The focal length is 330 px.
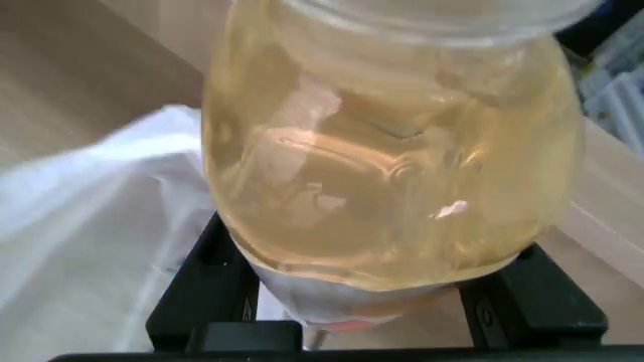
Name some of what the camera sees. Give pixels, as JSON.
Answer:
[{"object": "bottle", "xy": [392, 171]}, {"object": "bag", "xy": [91, 231]}]

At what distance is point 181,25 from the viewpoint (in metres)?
0.35
